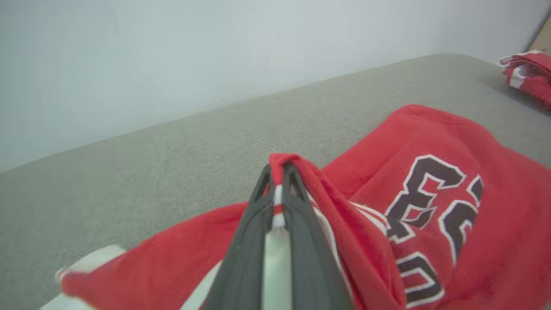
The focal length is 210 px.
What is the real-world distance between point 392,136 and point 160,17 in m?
0.458

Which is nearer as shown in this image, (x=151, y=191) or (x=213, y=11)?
(x=151, y=191)

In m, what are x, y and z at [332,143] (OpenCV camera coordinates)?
(0.067, -0.024, 0.242)

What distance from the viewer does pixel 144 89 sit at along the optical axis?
0.454 m

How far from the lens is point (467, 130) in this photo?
0.769 feet

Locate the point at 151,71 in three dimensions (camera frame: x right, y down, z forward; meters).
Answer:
(-0.266, -0.199, 0.438)

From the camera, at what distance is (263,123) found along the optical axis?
277mm

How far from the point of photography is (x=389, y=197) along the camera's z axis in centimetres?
16.8

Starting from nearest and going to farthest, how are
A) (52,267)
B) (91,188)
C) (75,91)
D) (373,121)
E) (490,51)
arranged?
1. (52,267)
2. (91,188)
3. (373,121)
4. (75,91)
5. (490,51)

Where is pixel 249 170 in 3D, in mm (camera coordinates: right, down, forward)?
(-27, 7, 217)

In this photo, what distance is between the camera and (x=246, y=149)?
0.241m

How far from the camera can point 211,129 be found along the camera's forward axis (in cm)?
27.3

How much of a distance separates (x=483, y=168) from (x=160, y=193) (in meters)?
0.326

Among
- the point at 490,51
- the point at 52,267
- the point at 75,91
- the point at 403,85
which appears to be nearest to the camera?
the point at 52,267

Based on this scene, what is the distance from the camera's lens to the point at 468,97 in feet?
1.021

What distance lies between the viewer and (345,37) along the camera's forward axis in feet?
1.776

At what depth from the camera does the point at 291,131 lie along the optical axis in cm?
26.3

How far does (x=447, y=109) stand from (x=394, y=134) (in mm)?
140

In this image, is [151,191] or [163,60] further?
[163,60]

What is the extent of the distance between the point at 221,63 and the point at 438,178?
1.545ft

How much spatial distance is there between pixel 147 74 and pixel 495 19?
111.8 cm

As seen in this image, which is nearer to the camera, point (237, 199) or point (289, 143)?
point (237, 199)

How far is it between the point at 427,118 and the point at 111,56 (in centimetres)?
55.3
